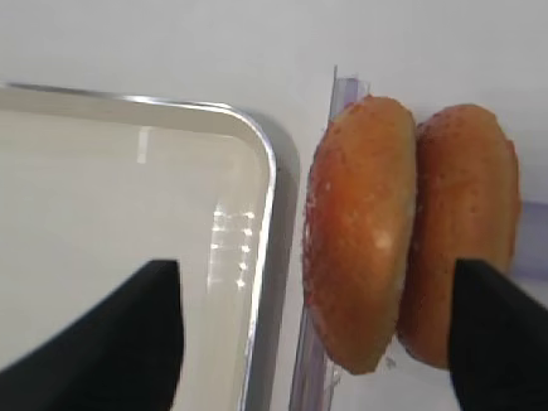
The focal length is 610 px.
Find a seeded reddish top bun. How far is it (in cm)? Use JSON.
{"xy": [362, 179], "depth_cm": 17.6}
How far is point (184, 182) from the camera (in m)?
0.29
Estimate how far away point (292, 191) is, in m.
0.29
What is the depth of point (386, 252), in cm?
17.1
